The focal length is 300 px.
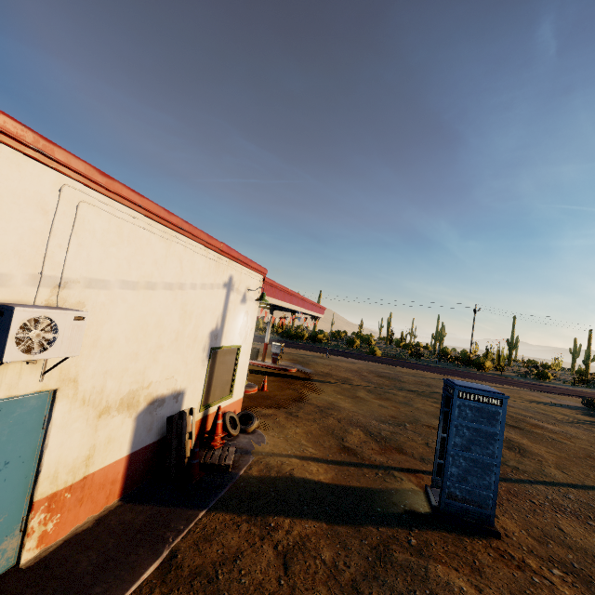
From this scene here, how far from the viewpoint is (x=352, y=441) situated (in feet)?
31.2

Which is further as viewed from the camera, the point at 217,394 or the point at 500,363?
the point at 500,363

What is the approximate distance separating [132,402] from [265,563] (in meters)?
3.23

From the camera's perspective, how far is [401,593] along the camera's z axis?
4168mm

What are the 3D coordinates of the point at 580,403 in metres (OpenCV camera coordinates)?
(22.12, 8.25, 23.25)

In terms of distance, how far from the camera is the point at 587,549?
228 inches

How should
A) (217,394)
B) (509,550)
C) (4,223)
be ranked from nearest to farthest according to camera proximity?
(4,223) → (509,550) → (217,394)

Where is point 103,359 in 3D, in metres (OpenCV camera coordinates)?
(-2.88, 0.92, 4.41)

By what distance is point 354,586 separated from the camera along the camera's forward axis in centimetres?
419

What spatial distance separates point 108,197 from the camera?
4117 mm

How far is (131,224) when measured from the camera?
456 centimetres

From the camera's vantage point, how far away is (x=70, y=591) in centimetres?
348

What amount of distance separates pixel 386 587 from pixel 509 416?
49.5 ft

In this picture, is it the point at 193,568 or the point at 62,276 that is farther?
the point at 193,568

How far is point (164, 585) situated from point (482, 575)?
15.8ft

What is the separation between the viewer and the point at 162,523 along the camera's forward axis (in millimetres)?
4750

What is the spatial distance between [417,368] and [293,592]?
28607mm

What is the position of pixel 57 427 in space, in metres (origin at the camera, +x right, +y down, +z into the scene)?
(-3.13, 1.69, 3.88)

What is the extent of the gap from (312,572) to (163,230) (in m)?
5.85

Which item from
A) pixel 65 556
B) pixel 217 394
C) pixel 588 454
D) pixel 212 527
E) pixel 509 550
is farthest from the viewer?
pixel 588 454

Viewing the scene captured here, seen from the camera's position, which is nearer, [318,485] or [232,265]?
[318,485]

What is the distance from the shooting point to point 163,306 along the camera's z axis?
549 cm

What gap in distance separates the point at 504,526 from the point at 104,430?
788cm
